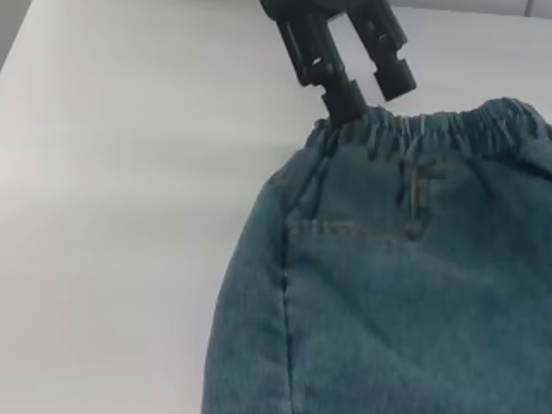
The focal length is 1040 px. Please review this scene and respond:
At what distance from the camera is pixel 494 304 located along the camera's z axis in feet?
1.490

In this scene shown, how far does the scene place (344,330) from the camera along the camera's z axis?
1.393 feet

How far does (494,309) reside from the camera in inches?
17.73

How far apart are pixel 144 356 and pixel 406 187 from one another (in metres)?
0.189

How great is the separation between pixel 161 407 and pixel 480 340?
0.453 feet

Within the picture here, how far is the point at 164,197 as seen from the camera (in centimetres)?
51.3

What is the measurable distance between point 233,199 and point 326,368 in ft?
0.461

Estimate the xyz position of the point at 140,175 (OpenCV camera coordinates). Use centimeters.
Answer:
(-6.9, -1.6, 53.2)

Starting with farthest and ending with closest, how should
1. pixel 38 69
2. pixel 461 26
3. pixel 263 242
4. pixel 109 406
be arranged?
pixel 461 26, pixel 38 69, pixel 263 242, pixel 109 406

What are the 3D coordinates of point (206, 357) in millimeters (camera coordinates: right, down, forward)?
(-27, 58, 401)

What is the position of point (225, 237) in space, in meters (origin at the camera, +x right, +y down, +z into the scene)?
(-0.024, 0.014, 0.485)

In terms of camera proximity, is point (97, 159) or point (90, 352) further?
point (97, 159)

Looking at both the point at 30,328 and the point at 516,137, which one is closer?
the point at 30,328

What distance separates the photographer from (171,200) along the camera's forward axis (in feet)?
1.674

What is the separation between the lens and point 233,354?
401 millimetres

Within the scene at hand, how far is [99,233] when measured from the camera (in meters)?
0.475

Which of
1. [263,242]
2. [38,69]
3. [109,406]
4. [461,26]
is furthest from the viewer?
[461,26]

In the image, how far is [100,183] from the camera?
0.520 meters

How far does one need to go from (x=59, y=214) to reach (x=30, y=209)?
0.015 metres

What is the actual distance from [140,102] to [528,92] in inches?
10.24

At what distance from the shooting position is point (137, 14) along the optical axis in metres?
0.761

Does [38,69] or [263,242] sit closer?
[263,242]

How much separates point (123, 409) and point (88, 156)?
207 millimetres
